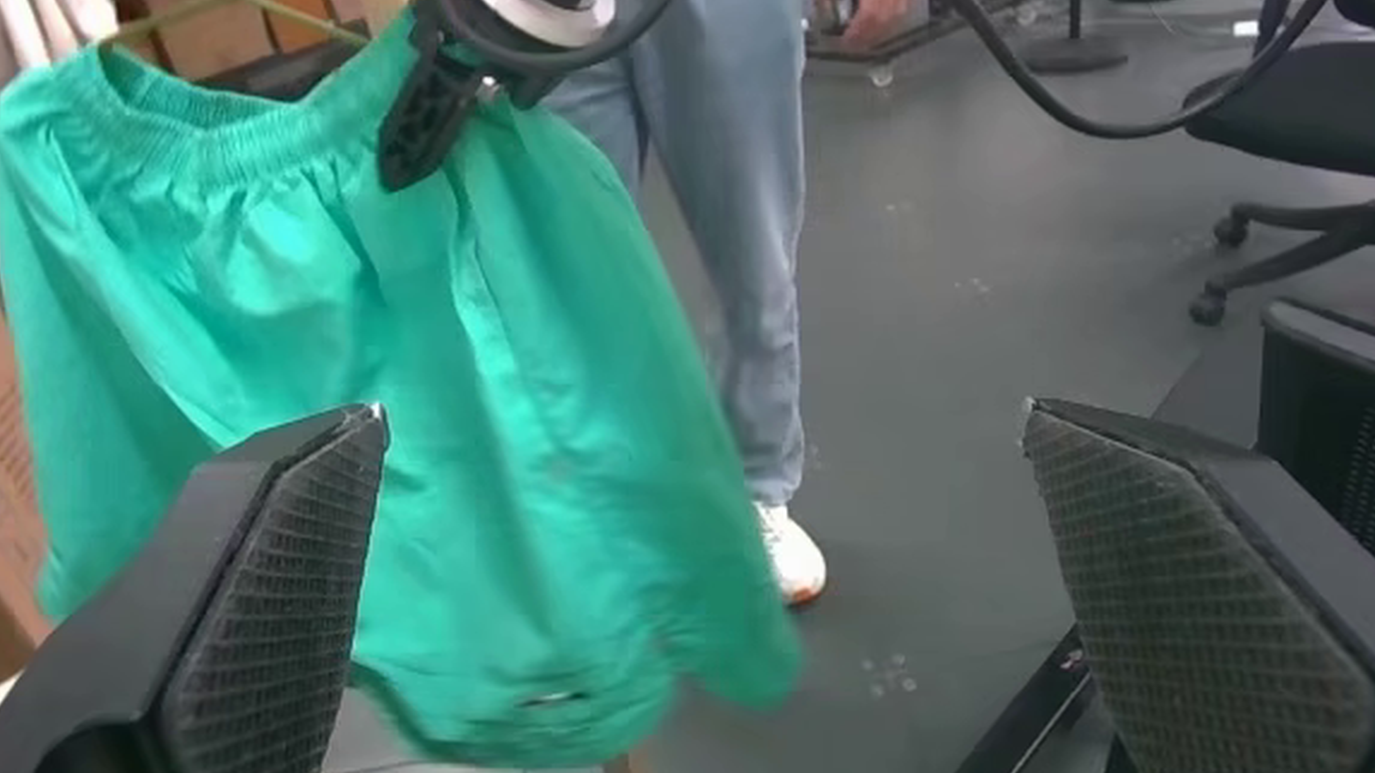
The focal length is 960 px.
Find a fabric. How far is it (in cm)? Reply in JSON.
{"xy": [214, 272], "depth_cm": 38.6}
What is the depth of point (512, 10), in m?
0.33
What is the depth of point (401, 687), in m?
0.43
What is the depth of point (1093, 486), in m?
0.09
